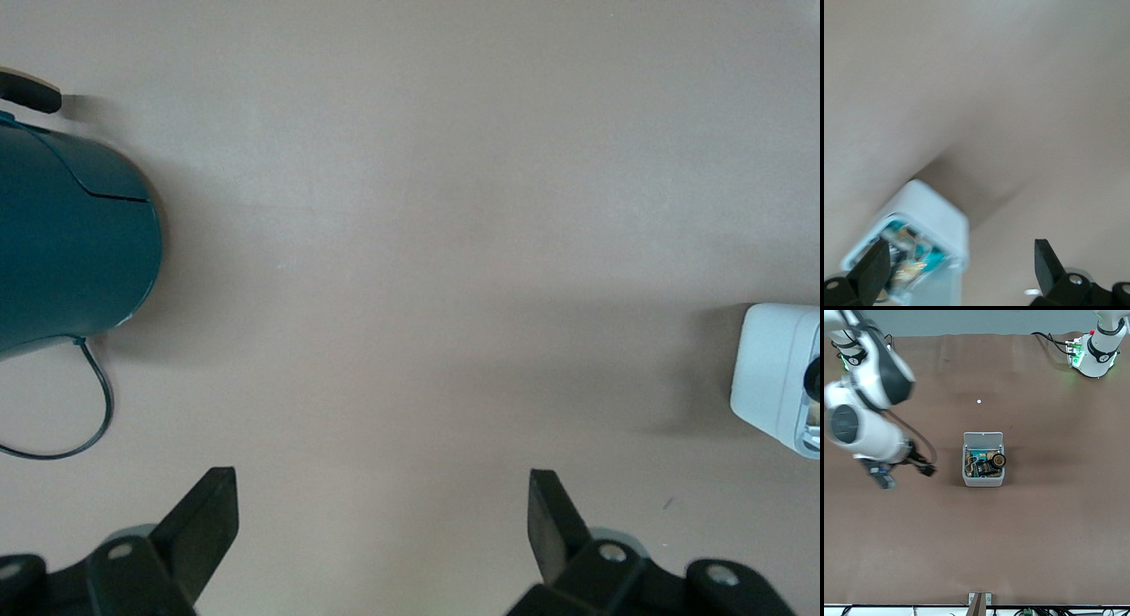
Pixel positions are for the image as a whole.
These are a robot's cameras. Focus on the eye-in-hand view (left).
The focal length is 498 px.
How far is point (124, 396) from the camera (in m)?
0.612
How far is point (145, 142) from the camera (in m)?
0.565
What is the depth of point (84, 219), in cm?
43.9
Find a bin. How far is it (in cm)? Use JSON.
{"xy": [773, 385], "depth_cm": 52.1}
